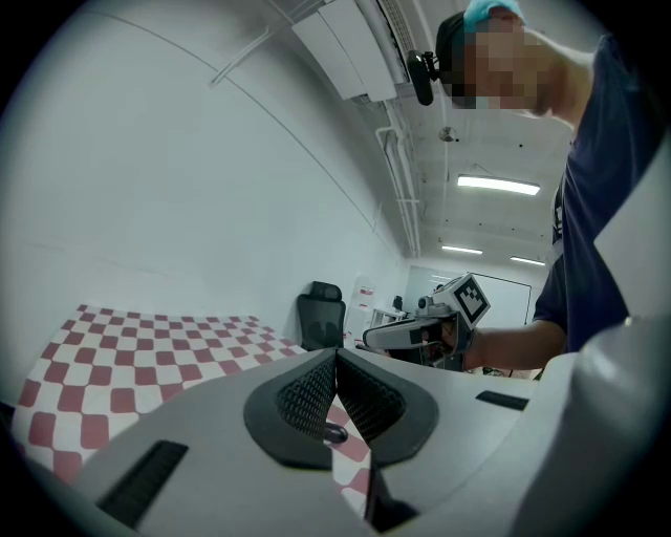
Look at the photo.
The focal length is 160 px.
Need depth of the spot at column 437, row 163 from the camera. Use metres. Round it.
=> 1.97 m
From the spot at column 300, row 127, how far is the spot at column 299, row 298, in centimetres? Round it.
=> 134 cm
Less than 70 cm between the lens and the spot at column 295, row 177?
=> No
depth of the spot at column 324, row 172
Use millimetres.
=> 1278 mm
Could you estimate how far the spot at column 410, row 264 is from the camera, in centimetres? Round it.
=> 410 cm
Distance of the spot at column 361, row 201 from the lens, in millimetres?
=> 1783 mm
